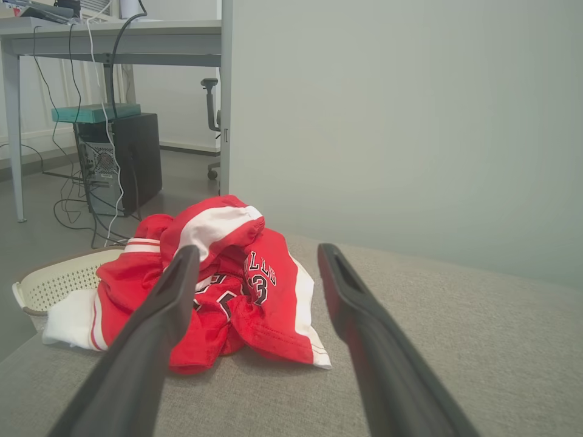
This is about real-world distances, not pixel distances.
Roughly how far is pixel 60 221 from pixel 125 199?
0.375 meters

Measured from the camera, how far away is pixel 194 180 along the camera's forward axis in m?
2.340

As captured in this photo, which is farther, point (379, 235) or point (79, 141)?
point (79, 141)

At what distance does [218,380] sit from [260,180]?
64.9 cm

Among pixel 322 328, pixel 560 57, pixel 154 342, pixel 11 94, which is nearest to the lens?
pixel 154 342

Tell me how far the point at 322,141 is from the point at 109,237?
3.742 feet

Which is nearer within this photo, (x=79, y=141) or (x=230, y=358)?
(x=230, y=358)

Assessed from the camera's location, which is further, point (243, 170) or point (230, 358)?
point (243, 170)

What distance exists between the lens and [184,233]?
295 millimetres

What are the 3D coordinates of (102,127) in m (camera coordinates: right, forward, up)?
(-0.831, 1.252, 0.407)

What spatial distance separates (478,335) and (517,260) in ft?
1.819

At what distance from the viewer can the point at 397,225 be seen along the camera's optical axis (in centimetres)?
79.7

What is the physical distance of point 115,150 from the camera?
1.302 m

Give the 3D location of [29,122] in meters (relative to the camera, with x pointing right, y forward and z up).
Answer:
(-2.062, 2.144, 0.764)

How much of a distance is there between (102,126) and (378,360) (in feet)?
5.004

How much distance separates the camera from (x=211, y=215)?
302 millimetres

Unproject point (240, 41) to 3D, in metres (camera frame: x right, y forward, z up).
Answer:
(-0.125, 0.729, 0.432)

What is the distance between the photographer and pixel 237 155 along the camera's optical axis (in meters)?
0.835

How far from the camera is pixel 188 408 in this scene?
223 mm

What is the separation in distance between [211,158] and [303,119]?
2.466 metres

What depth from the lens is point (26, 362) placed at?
0.254 metres

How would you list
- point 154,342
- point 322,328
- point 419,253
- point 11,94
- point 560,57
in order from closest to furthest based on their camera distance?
point 154,342 → point 322,328 → point 560,57 → point 419,253 → point 11,94

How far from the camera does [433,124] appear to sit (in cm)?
69.9
